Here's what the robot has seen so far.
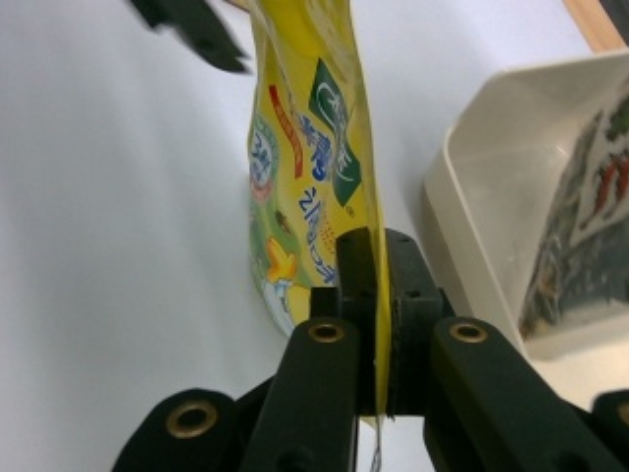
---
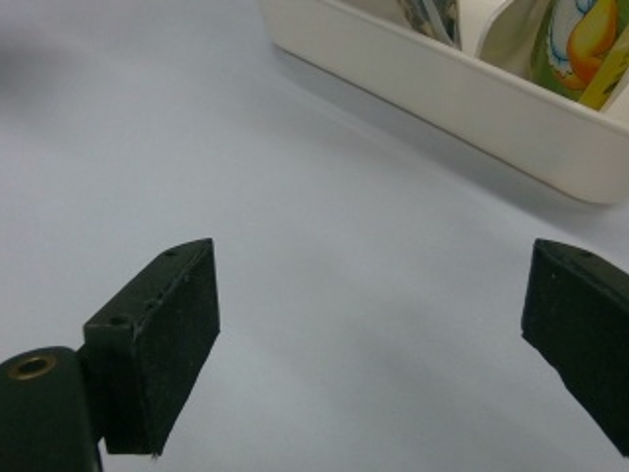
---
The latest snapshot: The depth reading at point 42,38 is 27cm.
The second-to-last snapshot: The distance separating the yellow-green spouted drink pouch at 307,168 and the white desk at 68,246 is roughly 17cm.
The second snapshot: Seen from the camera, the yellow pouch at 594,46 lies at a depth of 15cm.
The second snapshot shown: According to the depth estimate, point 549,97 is 15cm from the camera.
